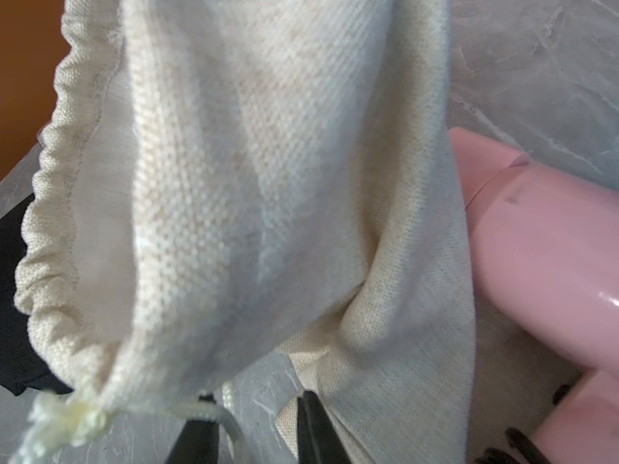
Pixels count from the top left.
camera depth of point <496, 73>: 11.4 inches.
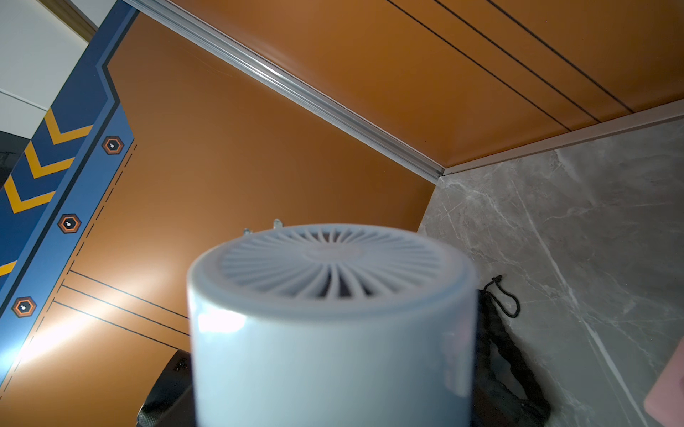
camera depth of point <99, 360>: 22.5 inches.
